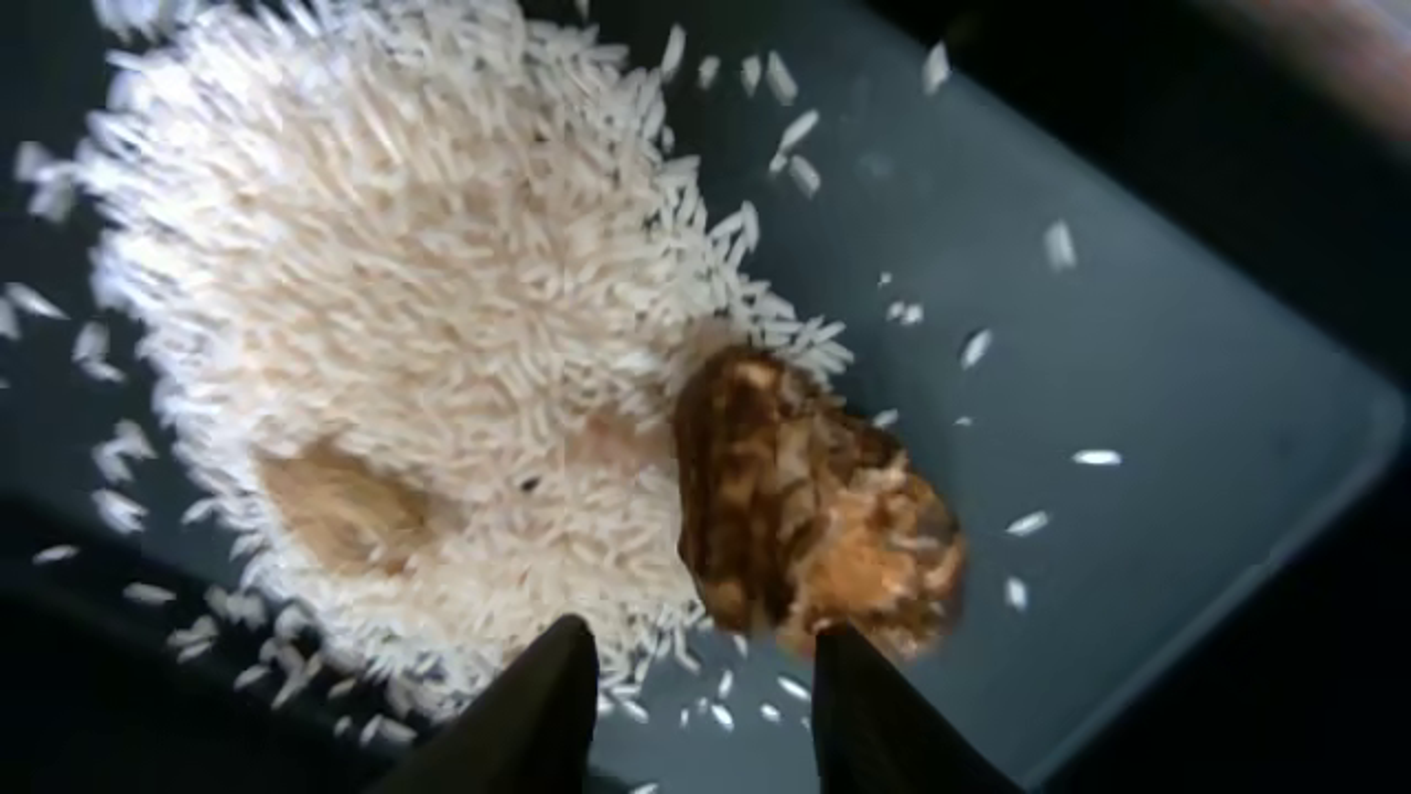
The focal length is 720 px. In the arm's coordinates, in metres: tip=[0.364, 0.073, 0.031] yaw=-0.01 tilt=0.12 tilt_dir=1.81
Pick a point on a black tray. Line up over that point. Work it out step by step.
Black tray: pixel (1193, 378)
Where the gripper would land: (708, 528)
Gap right in the image: about 0.077 m
Gap up in the image: about 0.029 m
Image right, in the arm's axes = (cos(yaw), sin(yaw)) = (cos(-0.01), sin(-0.01)) = (1.000, -0.010)
Image up, in the arm's axes = (-sin(yaw), cos(yaw)) = (0.010, 1.000)
Move = gap right * image right + gap up * image up = 0.077 * (1.000, -0.010) + 0.029 * (0.010, 1.000) = (0.077, 0.028) m
Goal = tip + move = (0.364, 0.073) + (0.077, 0.028) = (0.441, 0.101) m
Distance to move = sqrt(0.077^2 + 0.028^2) = 0.082 m
Lined up before the move (within 0.02 m)? 0.082 >= 0.02, so no
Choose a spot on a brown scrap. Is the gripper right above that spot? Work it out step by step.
Brown scrap: pixel (805, 508)
Where the gripper would land: (708, 528)
Gap right in the image: about 0.013 m
Gap up in the image: about 0.019 m
Image right, in the arm's axes = (cos(yaw), sin(yaw)) = (cos(-0.01), sin(-0.01)) = (1.000, -0.010)
Image up, in the arm's axes = (-sin(yaw), cos(yaw)) = (0.010, 1.000)
Move = gap right * image right + gap up * image up = 0.013 * (1.000, -0.010) + 0.019 * (0.010, 1.000) = (0.013, 0.019) m
Goal = tip + move = (0.364, 0.073) + (0.013, 0.019) = (0.377, 0.092) m
Distance to move = sqrt(0.013^2 + 0.019^2) = 0.023 m
Lined up (within 0.02 m)? 0.023 >= 0.02, so no
